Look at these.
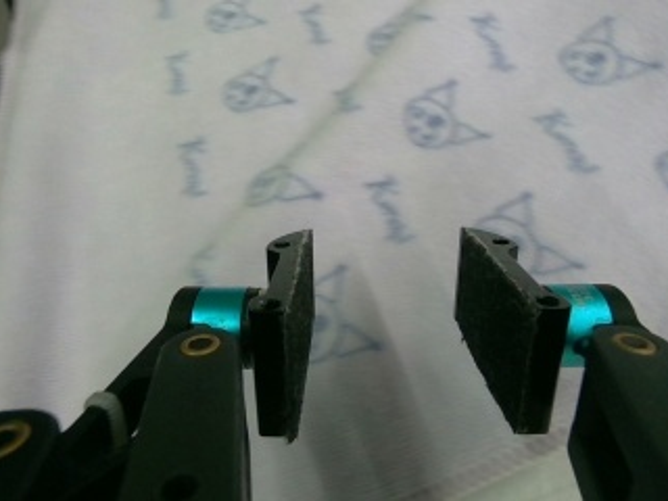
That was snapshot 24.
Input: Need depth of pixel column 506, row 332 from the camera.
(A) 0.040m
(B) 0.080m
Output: B
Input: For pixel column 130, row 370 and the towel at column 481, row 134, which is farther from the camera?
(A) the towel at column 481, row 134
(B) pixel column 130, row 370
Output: A
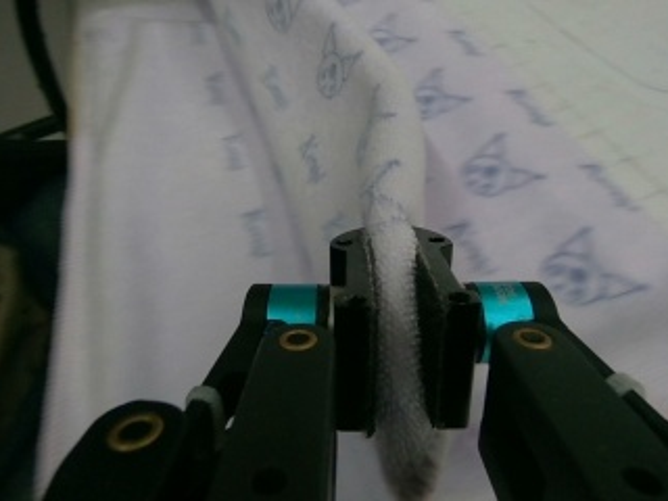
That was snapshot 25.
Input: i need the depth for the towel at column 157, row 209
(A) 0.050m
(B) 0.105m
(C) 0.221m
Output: C
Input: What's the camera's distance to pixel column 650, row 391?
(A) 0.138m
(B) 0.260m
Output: A
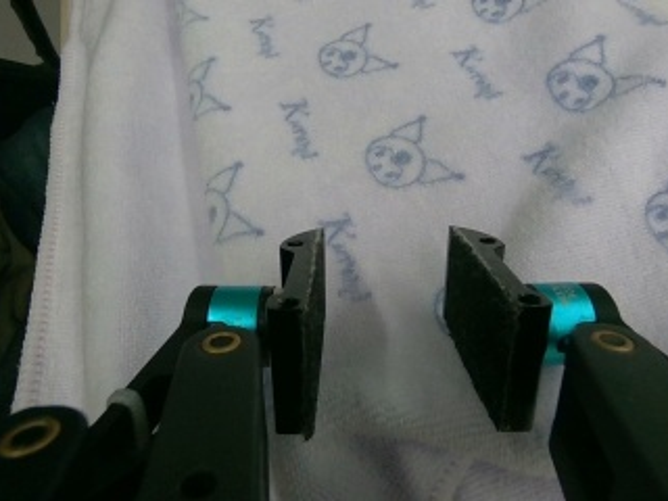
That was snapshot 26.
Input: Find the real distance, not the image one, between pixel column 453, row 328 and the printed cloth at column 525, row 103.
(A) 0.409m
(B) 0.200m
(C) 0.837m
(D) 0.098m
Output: D
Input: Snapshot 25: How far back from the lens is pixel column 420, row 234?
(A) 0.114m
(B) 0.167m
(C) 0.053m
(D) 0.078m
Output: A
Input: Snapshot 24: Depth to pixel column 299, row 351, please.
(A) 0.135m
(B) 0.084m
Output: B
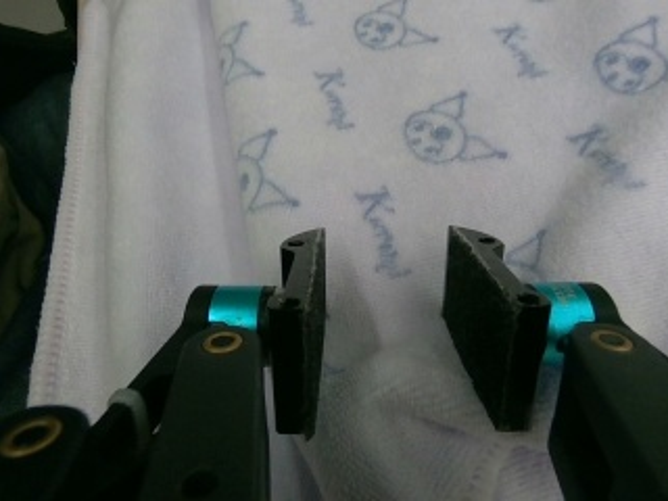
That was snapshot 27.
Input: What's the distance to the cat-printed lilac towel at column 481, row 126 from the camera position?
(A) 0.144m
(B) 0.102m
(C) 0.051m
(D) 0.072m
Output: A
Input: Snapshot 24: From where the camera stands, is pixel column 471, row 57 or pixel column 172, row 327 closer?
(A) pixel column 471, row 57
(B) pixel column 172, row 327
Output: B
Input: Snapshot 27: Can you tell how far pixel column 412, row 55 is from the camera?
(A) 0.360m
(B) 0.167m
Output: B
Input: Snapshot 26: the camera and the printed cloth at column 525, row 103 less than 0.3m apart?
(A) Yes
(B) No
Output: A
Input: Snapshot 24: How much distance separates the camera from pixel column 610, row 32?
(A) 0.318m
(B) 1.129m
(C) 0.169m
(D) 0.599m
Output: C
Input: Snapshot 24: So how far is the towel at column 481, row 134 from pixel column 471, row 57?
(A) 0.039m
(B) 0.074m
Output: A
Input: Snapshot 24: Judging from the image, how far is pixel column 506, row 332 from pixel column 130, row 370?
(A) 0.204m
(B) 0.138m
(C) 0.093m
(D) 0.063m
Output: D
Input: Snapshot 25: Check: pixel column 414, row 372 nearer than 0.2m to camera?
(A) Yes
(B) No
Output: A
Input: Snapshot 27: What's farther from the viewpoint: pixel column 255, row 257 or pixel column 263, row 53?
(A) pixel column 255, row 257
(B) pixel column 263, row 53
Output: B
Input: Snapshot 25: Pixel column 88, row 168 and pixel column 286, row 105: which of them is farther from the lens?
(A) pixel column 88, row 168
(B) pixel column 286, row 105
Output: A
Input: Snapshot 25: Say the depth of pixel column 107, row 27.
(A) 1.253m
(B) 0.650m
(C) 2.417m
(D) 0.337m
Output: D
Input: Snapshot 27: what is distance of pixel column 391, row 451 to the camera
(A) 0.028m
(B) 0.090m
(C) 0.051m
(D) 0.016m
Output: B
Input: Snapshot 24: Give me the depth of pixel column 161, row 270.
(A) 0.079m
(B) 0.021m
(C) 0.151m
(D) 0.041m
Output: C
